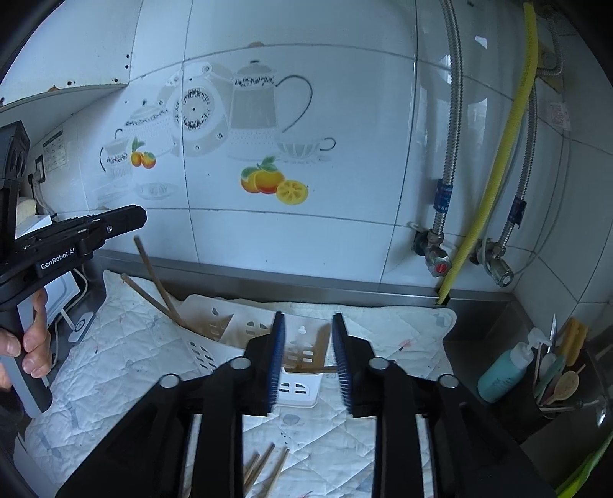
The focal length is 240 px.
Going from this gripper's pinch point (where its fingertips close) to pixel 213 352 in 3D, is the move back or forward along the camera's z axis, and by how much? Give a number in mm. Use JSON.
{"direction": "forward", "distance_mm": 124}

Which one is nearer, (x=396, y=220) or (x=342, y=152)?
(x=342, y=152)

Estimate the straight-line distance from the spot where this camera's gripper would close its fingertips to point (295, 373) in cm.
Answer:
15.2

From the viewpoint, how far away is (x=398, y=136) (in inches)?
10.34

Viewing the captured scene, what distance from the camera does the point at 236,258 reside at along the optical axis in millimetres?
396

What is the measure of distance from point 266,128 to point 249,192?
3.85 inches

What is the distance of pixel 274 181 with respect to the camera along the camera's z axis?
0.32 meters

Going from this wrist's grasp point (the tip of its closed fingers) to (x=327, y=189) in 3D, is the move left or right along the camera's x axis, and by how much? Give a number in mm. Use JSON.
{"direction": "right", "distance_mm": 29}

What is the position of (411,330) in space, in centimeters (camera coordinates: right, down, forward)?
(19.4, 12.8, 39.1)

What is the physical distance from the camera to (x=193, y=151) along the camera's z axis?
30.0 centimetres

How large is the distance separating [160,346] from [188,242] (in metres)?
0.21

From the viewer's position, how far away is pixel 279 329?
0.10 meters

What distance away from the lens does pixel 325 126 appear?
0.27m

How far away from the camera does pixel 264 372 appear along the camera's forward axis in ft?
0.24

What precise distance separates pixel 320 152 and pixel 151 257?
1.277 ft

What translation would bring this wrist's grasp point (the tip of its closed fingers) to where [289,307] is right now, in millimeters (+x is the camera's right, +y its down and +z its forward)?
(-28, 44, 268)

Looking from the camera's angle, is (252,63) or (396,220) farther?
(396,220)

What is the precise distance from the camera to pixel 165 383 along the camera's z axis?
0.06m

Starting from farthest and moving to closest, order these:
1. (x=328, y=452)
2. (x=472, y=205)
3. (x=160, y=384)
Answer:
(x=472, y=205) → (x=328, y=452) → (x=160, y=384)

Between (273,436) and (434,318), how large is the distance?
0.33 m

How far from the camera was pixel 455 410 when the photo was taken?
52 mm

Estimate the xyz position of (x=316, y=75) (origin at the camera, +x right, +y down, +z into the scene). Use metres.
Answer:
(0.014, -0.235, 0.231)

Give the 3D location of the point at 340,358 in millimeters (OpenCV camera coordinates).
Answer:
(15, 42, 94)

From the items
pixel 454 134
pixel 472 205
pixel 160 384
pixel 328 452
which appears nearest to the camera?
pixel 160 384

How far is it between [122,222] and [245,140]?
21.0 centimetres

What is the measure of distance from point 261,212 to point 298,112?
0.16 m
